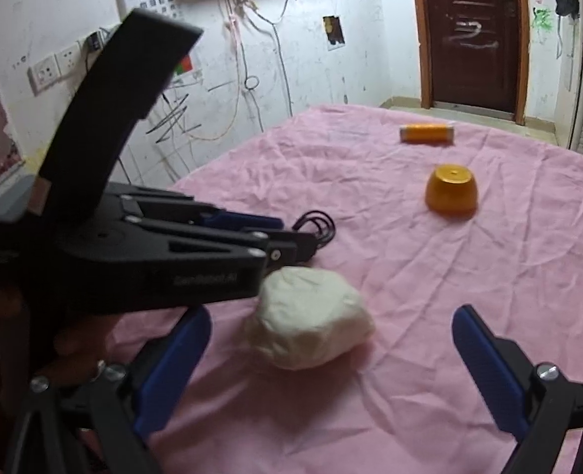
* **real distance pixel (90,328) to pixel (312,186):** 0.203 meters
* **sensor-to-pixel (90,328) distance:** 0.122 meters
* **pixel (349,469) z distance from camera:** 0.096 meters
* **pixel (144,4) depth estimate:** 0.720 meters
